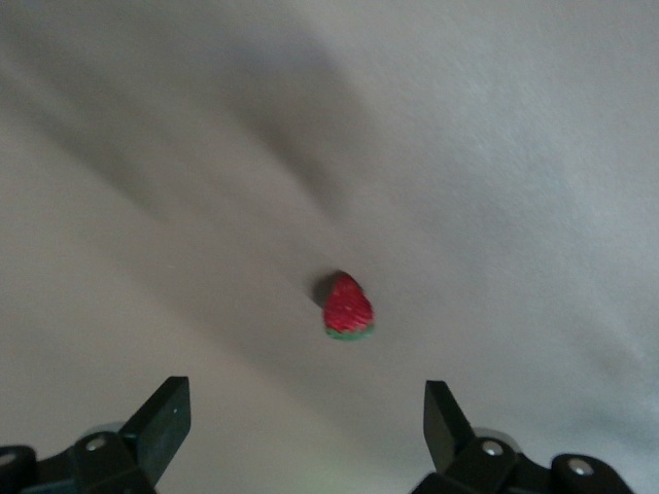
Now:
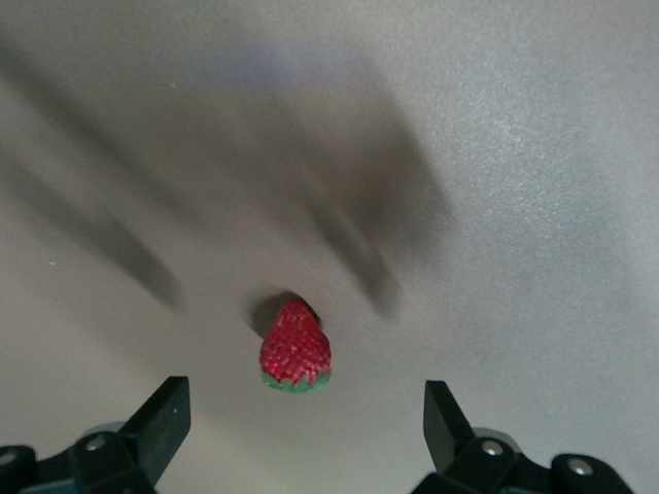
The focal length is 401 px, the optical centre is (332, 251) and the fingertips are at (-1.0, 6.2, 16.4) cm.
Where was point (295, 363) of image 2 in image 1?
[351, 319]
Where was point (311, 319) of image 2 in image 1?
[357, 288]
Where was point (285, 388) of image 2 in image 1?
[345, 337]
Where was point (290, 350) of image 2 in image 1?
[346, 310]
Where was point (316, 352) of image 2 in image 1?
[363, 310]
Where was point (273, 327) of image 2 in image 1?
[331, 296]
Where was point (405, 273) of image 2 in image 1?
[419, 249]
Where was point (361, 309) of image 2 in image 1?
[391, 278]
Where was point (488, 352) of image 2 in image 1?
[486, 303]
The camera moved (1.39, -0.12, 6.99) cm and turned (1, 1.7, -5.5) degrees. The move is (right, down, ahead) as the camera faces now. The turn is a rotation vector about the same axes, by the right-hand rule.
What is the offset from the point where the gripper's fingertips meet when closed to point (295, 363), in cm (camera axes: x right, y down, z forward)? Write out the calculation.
In image 1: (351, 319)
Lens distortion: small
Without the rotation = (351, 319) rotated by (-1, -1.7, 5.5) degrees = (332, 327)
Shift in x = 332 - 295 = 37 px
Pixels from centre = 332 - 332 = 0 px
Depth = (focal length × move right - pixels from centre × move ahead) / shift = (401 × 1.39 - 0 × 6.99) / 37 = (557.39 - 0) / 37 = 557.39 / 37 = 15.1 cm
Right of the camera = (x - centre x) × depth / focal length = (295 - 332) × 15.1 / 401 = -1.4 cm
Down from the camera = (y - centre y) × depth / focal length = (363 - 251) × 15.1 / 401 = 4.2 cm
From the fingertips = (right, down, depth) - fingertips = (-1.4, 4.2, 15.1) - (-1.0, 6.2, 16.4) = (-0.4, -2.0, -1.3) cm
Between the fingers? no
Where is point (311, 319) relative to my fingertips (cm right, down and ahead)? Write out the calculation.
In image 1: (357, 288)
Lens distortion: small
Without the rotation = (357, 288) rotated by (-1, -1.7, 5.5) degrees = (341, 297)
Shift in x = 341 - 311 = 30 px
Pixels from centre = 341 - 332 = 9 px
Depth = (focal length × move right - pixels from centre × move ahead) / shift = (401 × 1.39 - 9 × 6.99) / 30 = (557.39 - 62.91) / 30 = 494.48 / 30 = 16.5 cm
Right of the camera = (x - centre x) × depth / focal length = (311 - 332) × 16.5 / 401 = -0.9 cm
Down from the camera = (y - centre y) × depth / focal length = (319 - 251) × 16.5 / 401 = 2.8 cm
From the fingertips = (right, down, depth) - fingertips = (-0.9, 2.8, 16.5) - (-1.0, 6.2, 16.4) = (0.1, -3.4, 0.1) cm
Between the fingers? no
